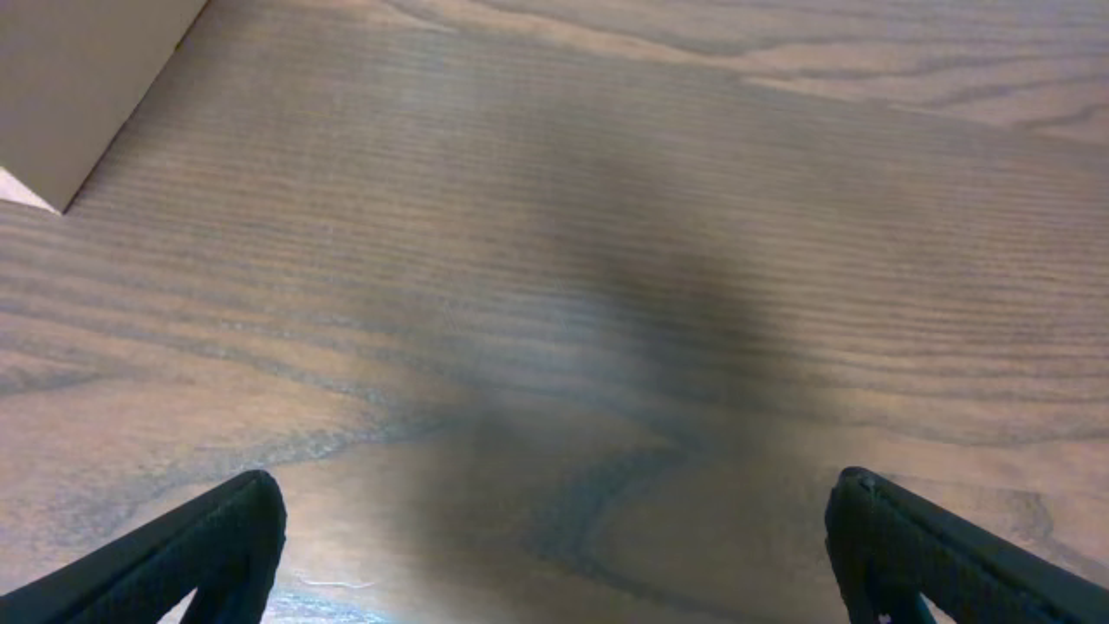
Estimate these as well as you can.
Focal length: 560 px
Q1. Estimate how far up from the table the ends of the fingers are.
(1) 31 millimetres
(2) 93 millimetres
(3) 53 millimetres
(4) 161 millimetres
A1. 2

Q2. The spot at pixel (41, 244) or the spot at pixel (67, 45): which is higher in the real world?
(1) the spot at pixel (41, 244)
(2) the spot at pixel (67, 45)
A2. 2

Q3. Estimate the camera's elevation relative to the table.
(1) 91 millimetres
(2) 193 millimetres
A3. 2

